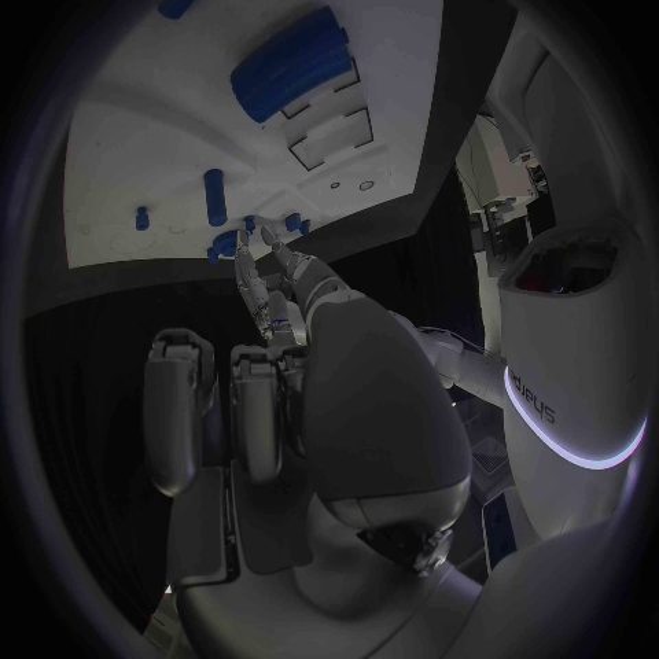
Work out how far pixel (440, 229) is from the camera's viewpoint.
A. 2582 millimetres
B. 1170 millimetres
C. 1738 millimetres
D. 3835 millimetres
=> B
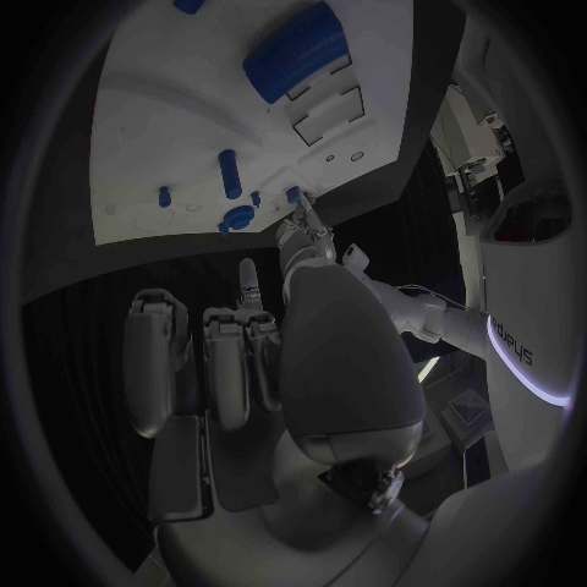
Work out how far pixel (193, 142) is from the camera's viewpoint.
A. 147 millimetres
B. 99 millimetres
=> B
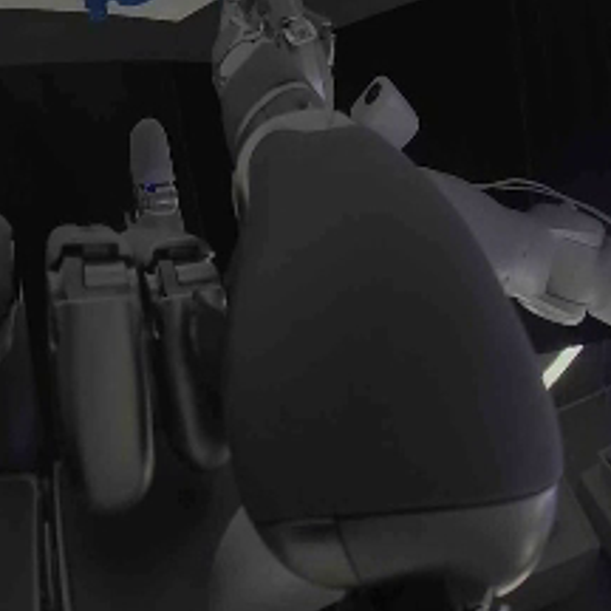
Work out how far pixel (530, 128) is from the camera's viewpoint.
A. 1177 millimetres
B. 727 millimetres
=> A
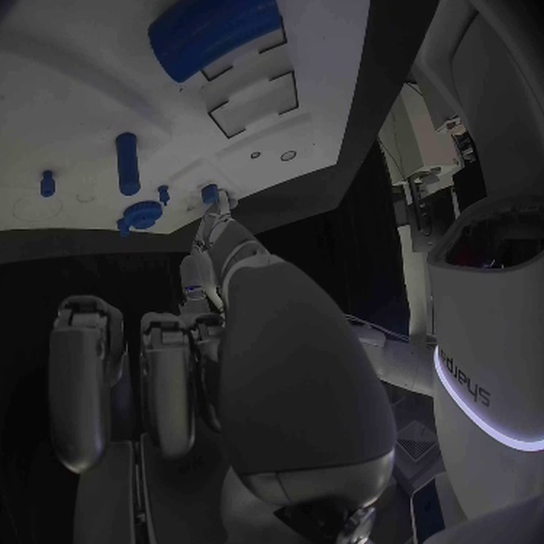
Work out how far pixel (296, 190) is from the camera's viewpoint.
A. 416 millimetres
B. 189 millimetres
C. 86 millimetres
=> A
